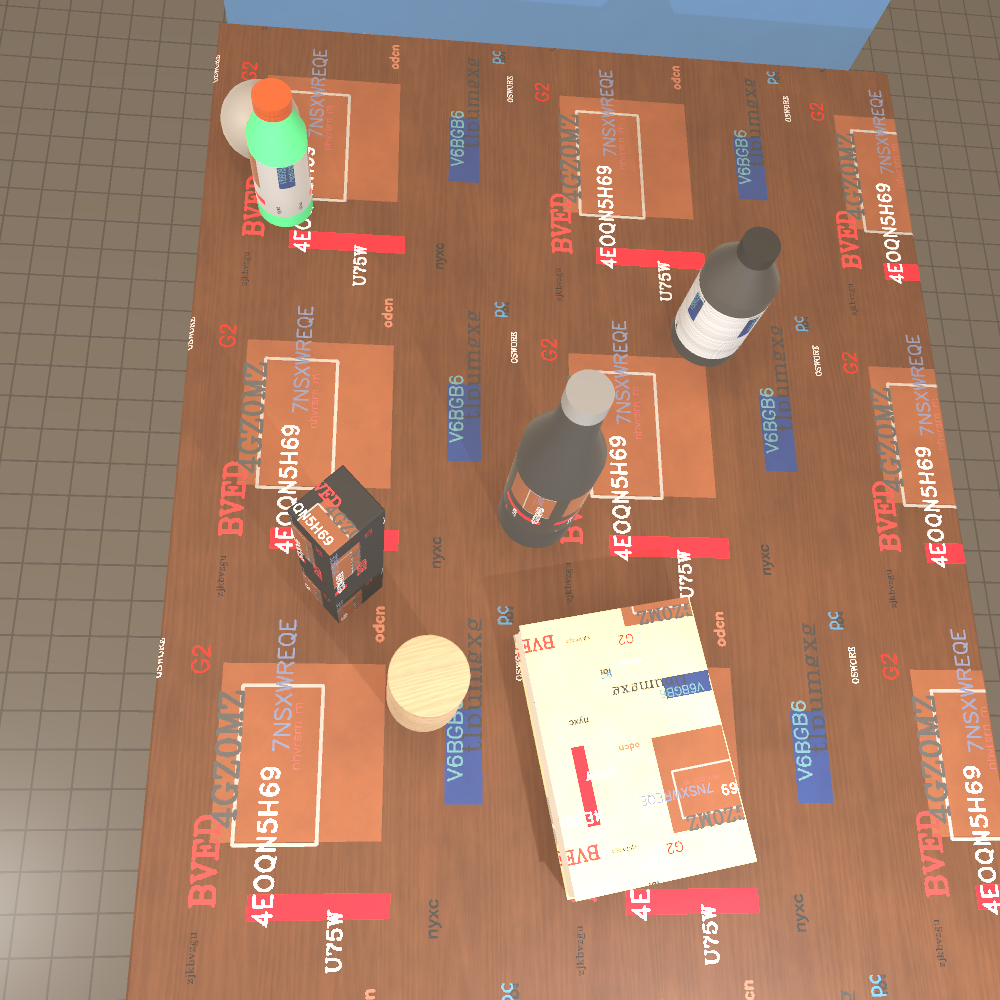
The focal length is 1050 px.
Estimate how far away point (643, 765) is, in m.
0.761
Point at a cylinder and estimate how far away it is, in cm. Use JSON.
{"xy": [426, 682], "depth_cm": 71.2}
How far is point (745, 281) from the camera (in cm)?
80.4
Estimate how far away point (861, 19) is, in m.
1.089
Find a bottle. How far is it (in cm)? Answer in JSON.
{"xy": [279, 155], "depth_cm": 82.0}
